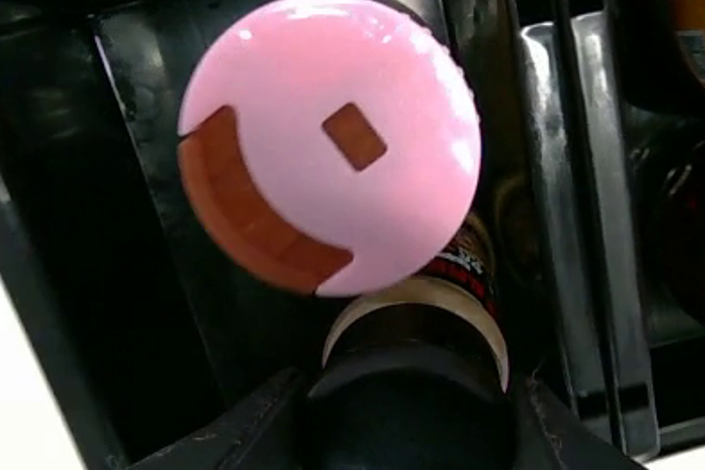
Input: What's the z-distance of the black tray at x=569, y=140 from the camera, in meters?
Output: 0.144 meters
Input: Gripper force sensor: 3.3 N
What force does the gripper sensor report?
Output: 3.3 N
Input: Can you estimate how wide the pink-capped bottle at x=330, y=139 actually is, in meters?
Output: 0.045 meters
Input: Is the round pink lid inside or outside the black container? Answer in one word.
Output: Inside
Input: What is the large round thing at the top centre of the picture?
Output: A pink and brown lid
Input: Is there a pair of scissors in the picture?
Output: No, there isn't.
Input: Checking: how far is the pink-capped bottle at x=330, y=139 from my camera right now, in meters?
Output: 0.106 meters
